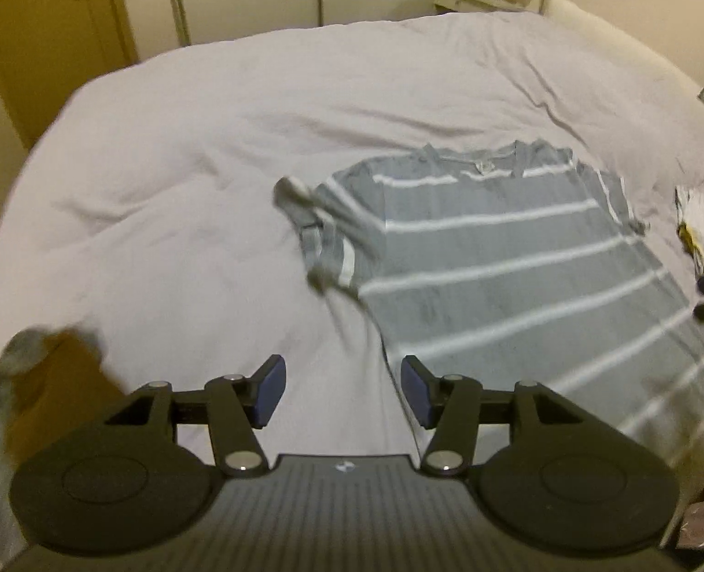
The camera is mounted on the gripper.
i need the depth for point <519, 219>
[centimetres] 41.7 centimetres.
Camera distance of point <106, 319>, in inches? 12.3 inches.
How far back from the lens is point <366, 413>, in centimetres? 27.7 centimetres.
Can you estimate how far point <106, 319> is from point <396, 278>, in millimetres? 327 millimetres.
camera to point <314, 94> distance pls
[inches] 21.5 inches.
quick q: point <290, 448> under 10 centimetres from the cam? No.
